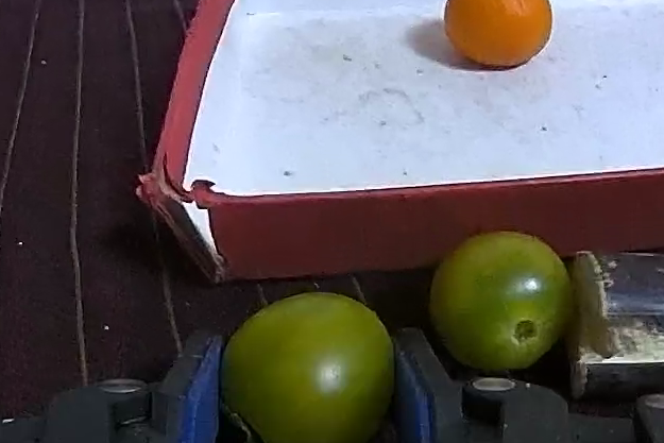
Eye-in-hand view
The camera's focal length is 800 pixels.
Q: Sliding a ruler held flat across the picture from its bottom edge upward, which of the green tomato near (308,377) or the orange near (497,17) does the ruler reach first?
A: the green tomato
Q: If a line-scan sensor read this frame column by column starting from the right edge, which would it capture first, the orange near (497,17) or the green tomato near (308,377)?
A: the orange
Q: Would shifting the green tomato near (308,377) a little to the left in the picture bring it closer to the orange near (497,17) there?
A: no
